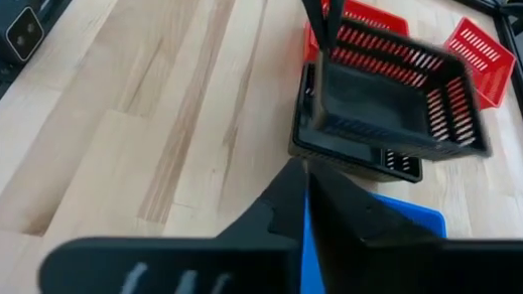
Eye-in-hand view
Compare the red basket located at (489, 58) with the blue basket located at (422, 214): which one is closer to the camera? The blue basket is closer.
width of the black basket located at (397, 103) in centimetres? Close to 15 centimetres.
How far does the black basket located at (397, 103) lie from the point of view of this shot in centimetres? 34 centimetres, roughly.
